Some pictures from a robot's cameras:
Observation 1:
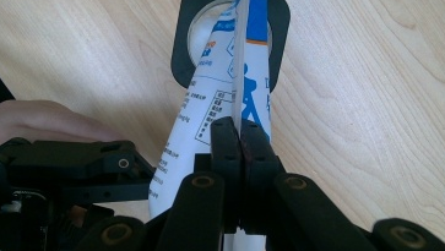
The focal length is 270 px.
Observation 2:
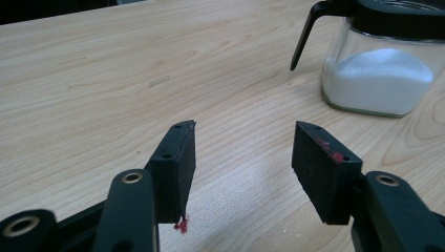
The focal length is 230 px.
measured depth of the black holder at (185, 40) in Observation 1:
177mm
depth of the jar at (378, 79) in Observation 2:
169mm
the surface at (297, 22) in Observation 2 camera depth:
342mm
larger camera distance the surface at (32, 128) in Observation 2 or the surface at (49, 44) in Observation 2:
the surface at (49, 44) in Observation 2
